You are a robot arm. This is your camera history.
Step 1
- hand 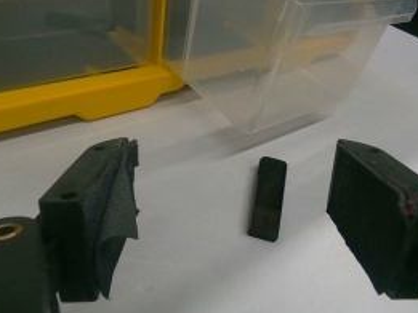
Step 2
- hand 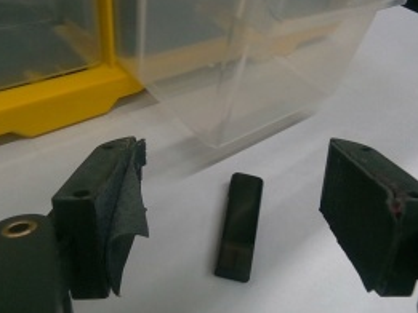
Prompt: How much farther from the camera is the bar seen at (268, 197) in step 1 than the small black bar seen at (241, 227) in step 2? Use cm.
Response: 3 centimeters

